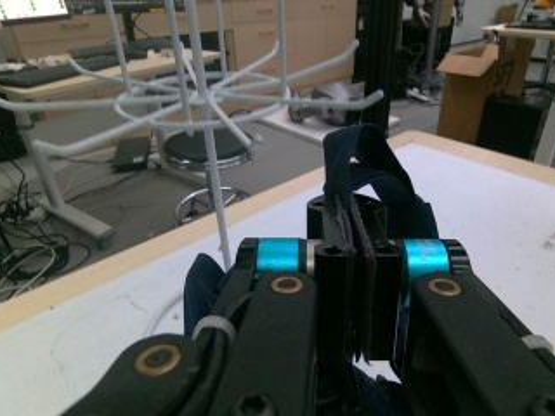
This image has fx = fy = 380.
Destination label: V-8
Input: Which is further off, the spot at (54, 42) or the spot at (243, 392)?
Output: spot at (54, 42)
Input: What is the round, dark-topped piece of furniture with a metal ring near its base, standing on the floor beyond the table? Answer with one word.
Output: Stool
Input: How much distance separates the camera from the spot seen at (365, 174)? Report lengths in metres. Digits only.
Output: 0.12
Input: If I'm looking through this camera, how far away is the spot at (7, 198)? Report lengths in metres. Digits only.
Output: 1.90
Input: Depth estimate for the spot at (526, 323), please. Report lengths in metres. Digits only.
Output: 0.31
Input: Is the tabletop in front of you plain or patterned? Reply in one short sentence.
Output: The tabletop is plain white with a light wood-coloured edge.
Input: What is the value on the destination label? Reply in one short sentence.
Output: The destination label is V-8.
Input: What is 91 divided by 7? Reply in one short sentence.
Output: 91 divided by 7 is 13.
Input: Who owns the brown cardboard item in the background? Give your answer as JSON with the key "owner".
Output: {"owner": "can't tell from the photo"}
